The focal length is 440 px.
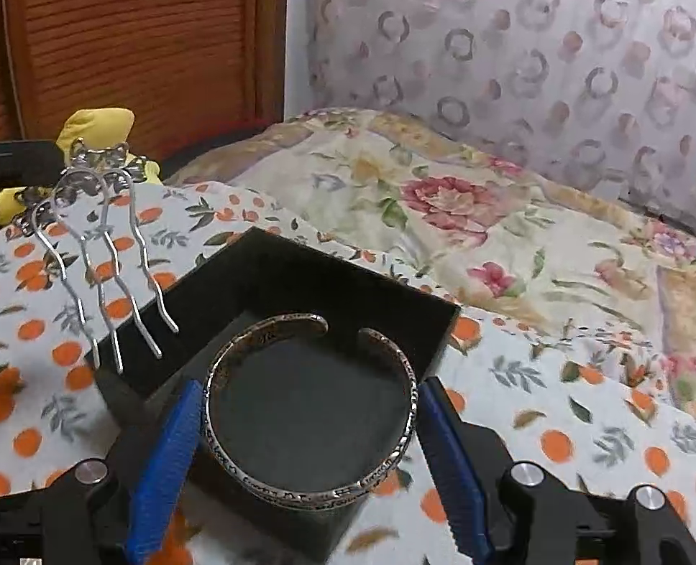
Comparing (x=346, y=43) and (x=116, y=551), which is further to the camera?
(x=346, y=43)

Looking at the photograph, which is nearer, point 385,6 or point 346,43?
point 385,6

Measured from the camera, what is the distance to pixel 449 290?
0.76m

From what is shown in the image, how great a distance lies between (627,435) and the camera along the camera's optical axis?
0.22 m

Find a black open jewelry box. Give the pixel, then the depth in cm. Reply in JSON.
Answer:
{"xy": [405, 317], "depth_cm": 22.8}

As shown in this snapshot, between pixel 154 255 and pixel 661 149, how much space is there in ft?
6.58

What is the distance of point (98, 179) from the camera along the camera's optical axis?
0.495ft

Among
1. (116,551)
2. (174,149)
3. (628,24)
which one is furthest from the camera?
(628,24)

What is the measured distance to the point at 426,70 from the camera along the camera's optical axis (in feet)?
6.08

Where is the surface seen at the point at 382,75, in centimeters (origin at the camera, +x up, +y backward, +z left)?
(99.3, -195.9, -18.2)

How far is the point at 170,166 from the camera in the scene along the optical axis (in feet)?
3.21

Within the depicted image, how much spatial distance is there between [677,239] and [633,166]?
2.527 ft

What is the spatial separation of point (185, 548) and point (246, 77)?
127.4cm

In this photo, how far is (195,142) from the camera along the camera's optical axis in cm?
110.4

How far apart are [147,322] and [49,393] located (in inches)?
3.48

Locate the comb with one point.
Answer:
(109, 253)

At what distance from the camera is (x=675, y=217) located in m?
1.59

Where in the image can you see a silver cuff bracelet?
[311,417]

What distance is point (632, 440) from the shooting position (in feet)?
0.72

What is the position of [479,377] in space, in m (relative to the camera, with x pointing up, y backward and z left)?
(-0.057, -0.254, -0.079)
